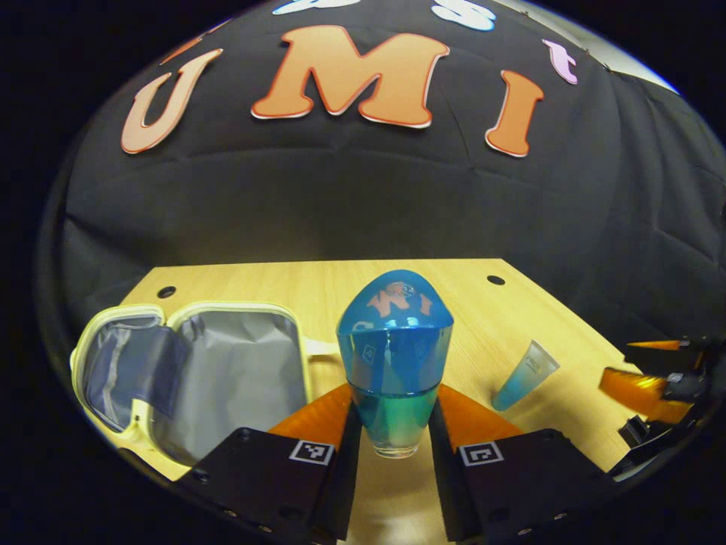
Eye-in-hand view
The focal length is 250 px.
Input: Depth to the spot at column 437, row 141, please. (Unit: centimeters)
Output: 45.6
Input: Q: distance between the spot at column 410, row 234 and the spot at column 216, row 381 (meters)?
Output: 0.573
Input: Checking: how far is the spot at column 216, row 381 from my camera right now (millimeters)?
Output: 273
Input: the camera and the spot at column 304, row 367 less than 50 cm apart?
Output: Yes
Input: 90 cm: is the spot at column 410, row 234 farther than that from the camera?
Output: No
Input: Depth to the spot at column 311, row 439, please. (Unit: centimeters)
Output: 7.3
